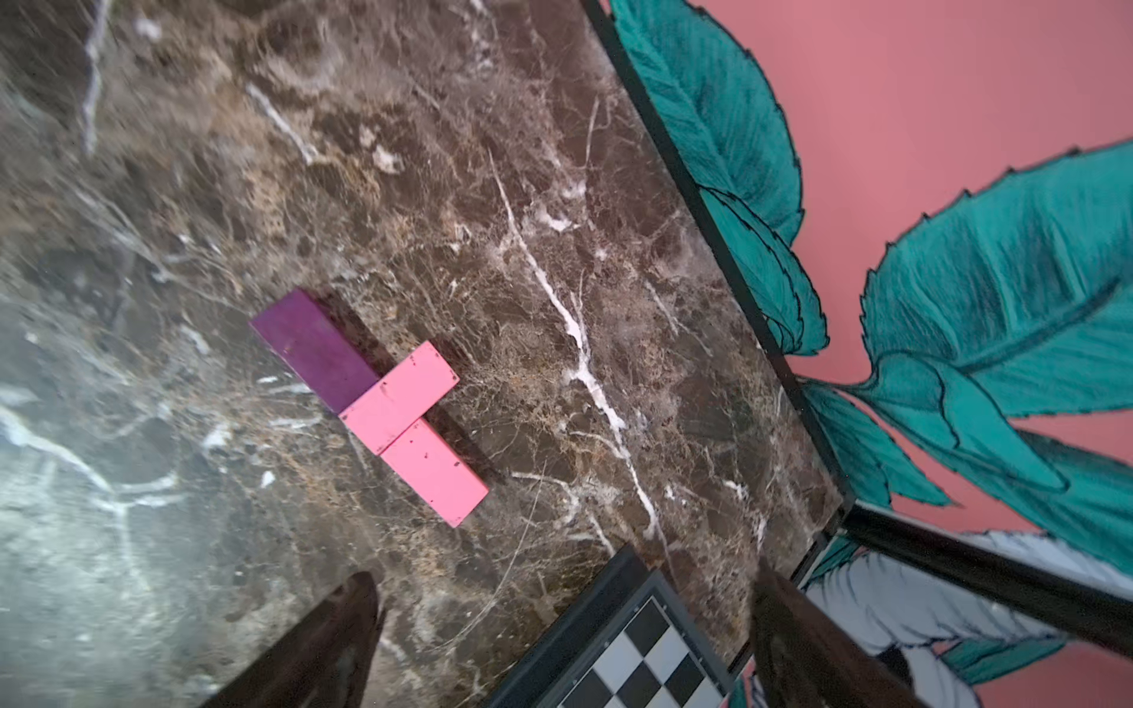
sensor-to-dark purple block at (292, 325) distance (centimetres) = 20.4
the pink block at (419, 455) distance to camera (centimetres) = 23.1
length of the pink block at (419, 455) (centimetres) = 6.0
